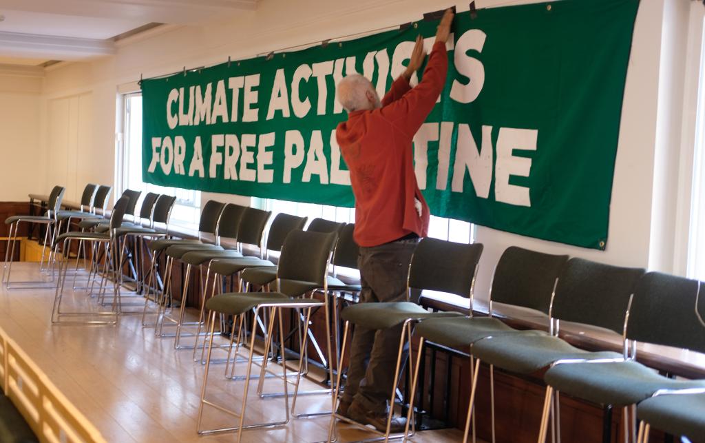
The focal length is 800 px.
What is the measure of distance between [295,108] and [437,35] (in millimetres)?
1882

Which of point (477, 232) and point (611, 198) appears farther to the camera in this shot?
point (477, 232)

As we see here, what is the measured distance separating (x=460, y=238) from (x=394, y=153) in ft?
3.10

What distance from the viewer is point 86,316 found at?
6.92m

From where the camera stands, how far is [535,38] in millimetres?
3938

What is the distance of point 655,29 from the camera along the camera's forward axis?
3.38 metres

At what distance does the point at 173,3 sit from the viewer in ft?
21.9

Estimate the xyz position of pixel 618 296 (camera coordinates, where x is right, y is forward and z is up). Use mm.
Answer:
(1065, 3213, -300)

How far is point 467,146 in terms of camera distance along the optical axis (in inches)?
171

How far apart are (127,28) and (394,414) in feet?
20.1

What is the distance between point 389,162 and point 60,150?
32.6ft

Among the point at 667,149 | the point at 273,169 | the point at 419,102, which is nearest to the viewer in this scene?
the point at 667,149

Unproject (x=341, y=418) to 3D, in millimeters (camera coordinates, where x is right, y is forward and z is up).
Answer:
(-55, 4164, -1021)

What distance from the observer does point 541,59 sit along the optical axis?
3.90 meters

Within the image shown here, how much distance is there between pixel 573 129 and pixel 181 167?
5.23m

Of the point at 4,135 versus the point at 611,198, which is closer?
the point at 611,198

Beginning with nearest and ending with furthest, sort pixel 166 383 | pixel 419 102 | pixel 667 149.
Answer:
pixel 667 149
pixel 419 102
pixel 166 383

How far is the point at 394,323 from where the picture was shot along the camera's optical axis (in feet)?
11.6

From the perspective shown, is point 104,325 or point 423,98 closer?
point 423,98

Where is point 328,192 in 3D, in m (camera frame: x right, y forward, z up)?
(-0.17, 5.66, 0.20)

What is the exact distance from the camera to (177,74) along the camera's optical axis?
816cm

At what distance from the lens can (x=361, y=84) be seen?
13.8ft

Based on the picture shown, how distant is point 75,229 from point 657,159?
8.98 m
